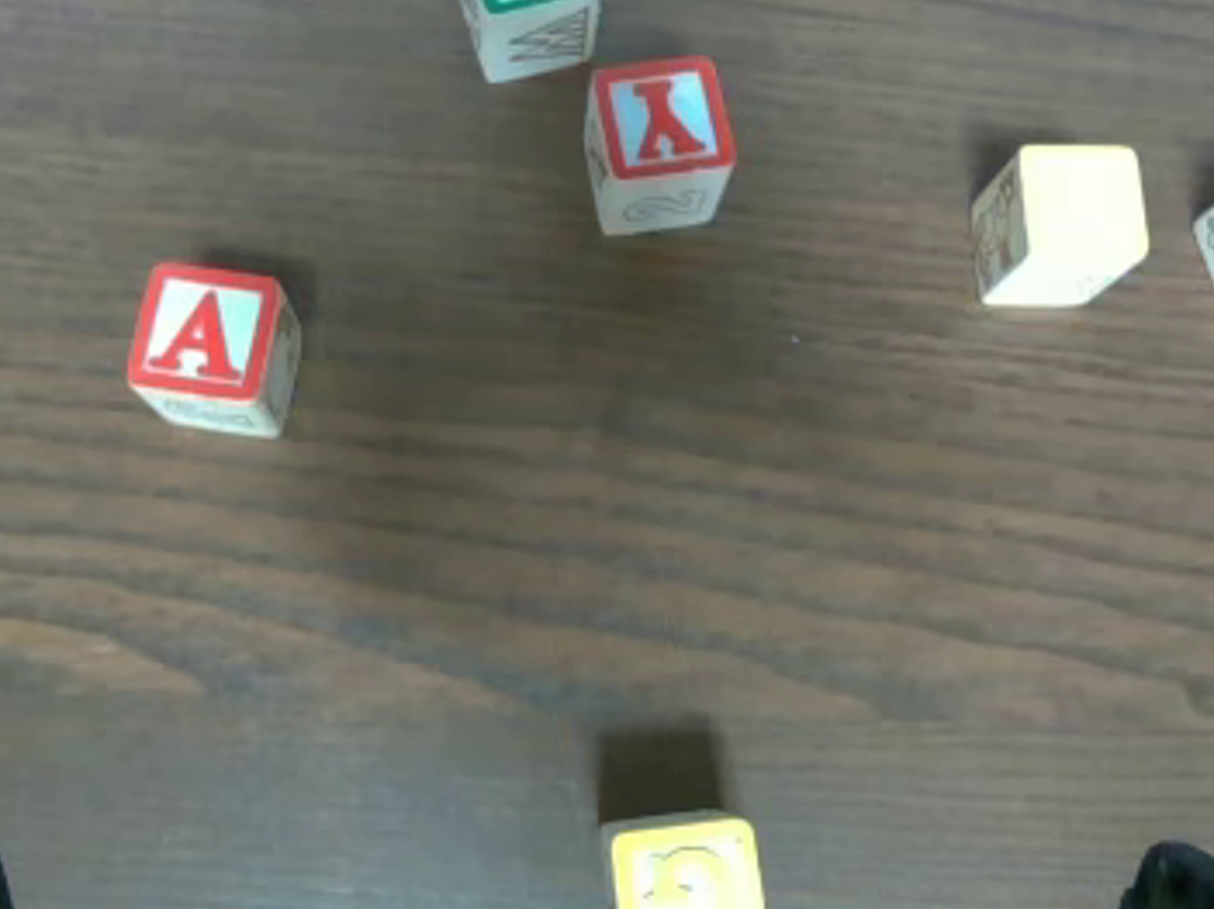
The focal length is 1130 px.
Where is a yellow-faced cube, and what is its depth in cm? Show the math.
Position in the image: (683, 855)
Opposite edges: (615, 906), (759, 886)
Span in pixels = √((759 − 615)² + (906 − 886)²) = 145 px
True span ≈ 3.0 cm
Depth = focal length × true span / span in pixels = 1130 × 3.0 / 145 = 23.4 cm
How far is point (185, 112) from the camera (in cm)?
29.3
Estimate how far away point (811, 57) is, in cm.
30.6
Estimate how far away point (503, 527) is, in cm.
27.5
